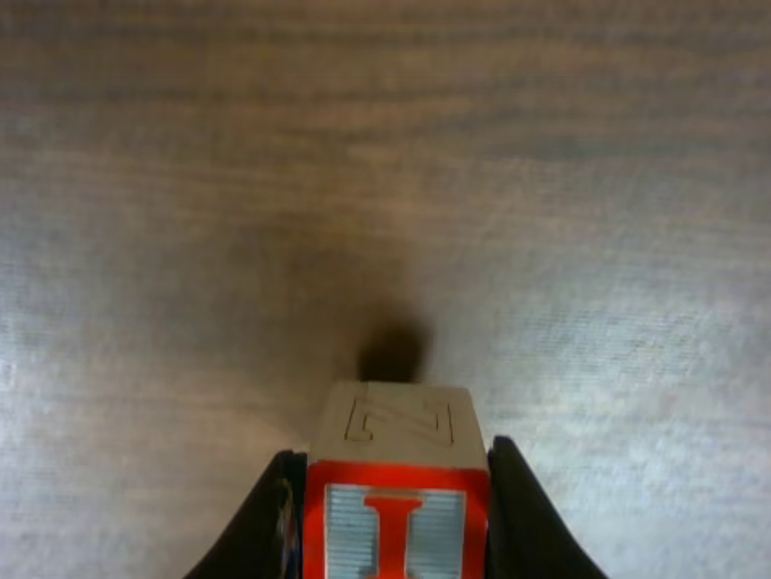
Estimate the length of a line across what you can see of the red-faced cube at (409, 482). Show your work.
Real size ≈ 2.8 cm
Edges: (307, 482), (488, 482)
Size in the image = 488 - 307 = 181 px
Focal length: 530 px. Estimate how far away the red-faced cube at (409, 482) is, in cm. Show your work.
Distance = focal length · real size / size in the image = 530 · 2.8 / 181 = 8.2 cm
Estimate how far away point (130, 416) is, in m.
0.119
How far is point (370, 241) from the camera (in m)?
0.107
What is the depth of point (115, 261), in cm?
10.4
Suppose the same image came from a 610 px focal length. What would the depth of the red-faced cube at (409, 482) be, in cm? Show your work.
Distance = focal length · real size / size in the image = 610 · 2.8 / 181 = 9.4 cm
